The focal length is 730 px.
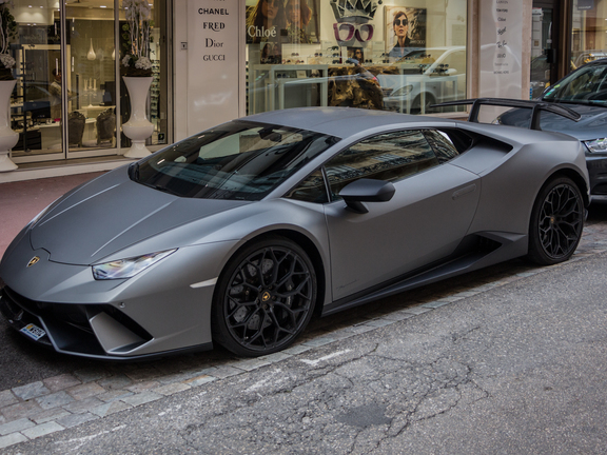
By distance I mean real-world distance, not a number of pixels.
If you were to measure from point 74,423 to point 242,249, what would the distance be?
1.21 metres

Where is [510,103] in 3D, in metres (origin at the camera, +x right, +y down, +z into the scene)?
(1.70, -1.02, 6.00)

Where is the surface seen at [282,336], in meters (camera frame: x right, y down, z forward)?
(-0.12, 0.62, 4.14)

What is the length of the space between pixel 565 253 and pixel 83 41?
7362mm

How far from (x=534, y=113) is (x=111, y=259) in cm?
399

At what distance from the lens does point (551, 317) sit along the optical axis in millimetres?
4709

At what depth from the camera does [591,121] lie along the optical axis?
7832mm

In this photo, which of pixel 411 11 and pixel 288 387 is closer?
pixel 288 387

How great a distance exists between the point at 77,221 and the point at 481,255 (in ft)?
9.11

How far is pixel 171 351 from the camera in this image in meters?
3.71

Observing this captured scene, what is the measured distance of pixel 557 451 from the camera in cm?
311

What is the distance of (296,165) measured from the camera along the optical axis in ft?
14.4

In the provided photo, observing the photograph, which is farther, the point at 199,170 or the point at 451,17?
the point at 451,17

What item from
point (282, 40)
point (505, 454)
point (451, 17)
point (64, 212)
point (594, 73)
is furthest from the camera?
point (451, 17)

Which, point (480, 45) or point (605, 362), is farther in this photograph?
point (480, 45)

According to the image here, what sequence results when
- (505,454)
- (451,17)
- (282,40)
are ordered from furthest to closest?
(451,17)
(282,40)
(505,454)

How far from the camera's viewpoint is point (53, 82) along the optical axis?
1004cm

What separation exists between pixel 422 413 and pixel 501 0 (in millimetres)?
13540

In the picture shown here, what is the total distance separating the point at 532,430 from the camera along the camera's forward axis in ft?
10.8

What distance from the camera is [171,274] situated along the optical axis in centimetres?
364

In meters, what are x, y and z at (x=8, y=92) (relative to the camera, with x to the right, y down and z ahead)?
(-3.66, -1.68, 9.01)

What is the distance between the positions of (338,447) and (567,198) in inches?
138

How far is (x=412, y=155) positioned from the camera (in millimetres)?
4897
